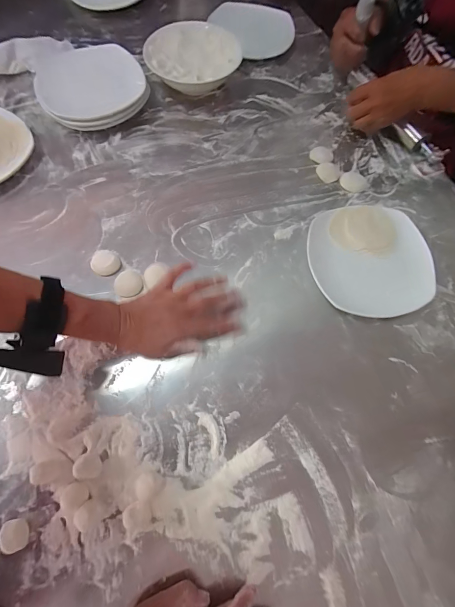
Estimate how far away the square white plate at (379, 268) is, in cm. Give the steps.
Opposite edges: (307, 263), (434, 263)
True size ~ 19.3 cm
Size in the image = 434 - 307 = 127 px
Focal length ~ 300 px
Depth = focal length * true size / size in the image = 300 * 19.3 / 127 = 45.6 cm
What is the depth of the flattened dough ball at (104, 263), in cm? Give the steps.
Opposite edges: (89, 263), (122, 263)
True size ~ 4.8 cm
Size in the image = 122 - 89 = 33 px
Depth = focal length * true size / size in the image = 300 * 4.8 / 33 = 43.6 cm
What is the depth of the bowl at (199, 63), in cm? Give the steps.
Opposite edges: (142, 56), (242, 56)
True size ~ 19.3 cm
Size in the image = 242 - 142 = 100 px
Depth = focal length * true size / size in the image = 300 * 19.3 / 100 = 57.9 cm
